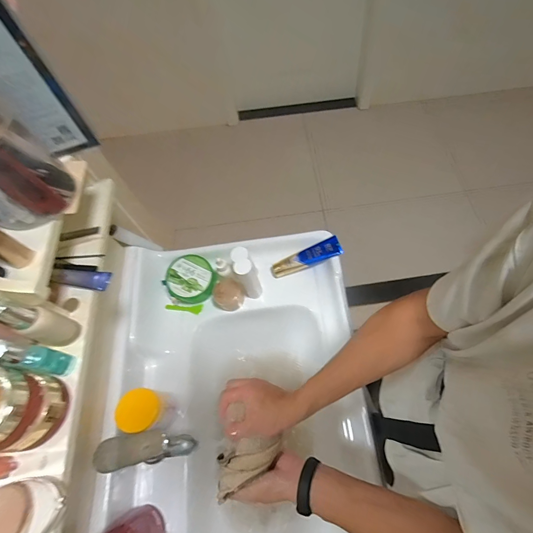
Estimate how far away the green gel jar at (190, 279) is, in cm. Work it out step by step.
Edges: (163, 279), (216, 279)
True size ≈ 12.1 cm
Size in the image = 216 − 163 = 53 px
Focal length ≈ 320 px
Depth = focal length × true size / size in the image = 320 × 12.1 / 53 = 73.1 cm
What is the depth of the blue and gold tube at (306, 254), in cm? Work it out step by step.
Edges: (272, 275), (340, 243)
True size ≈ 17.6 cm
Size in the image = √((340 − 272)² + (275 − 243)²) = 75 px
Depth = focal length × true size / size in the image = 320 × 17.6 / 75 = 75.1 cm
